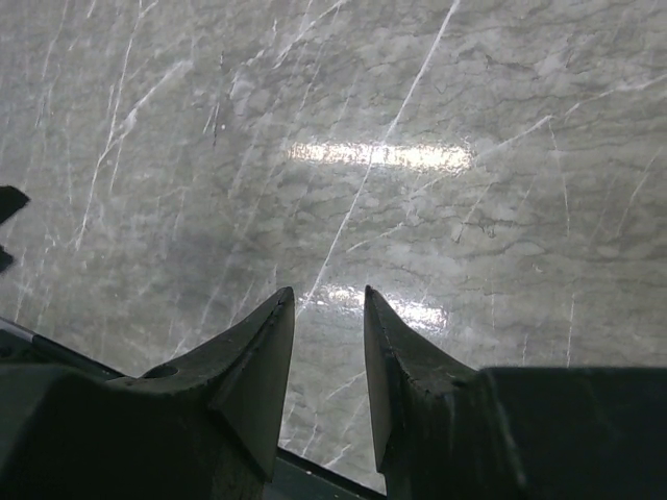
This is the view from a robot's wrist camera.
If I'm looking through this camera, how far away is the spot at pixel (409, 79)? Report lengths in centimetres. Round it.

About 27 cm

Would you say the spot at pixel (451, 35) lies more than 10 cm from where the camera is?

Yes

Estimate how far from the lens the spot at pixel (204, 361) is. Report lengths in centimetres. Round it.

About 8 cm

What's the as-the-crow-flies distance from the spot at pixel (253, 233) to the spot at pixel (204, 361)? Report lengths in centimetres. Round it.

About 26 cm

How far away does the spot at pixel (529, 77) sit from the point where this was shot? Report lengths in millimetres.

About 234 mm

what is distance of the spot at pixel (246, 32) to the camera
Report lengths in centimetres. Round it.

About 33 cm

